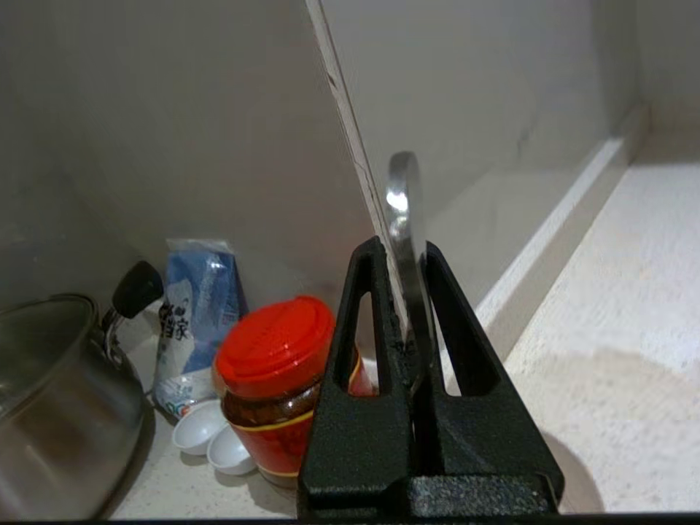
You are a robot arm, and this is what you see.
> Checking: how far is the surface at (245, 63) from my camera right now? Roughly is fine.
The depth is 26 cm.
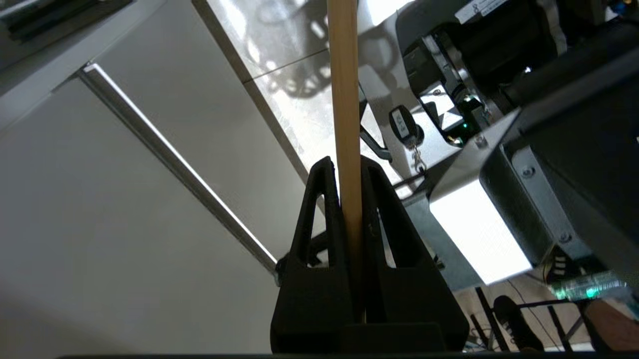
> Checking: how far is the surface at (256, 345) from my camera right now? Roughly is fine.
The depth is 48 cm.
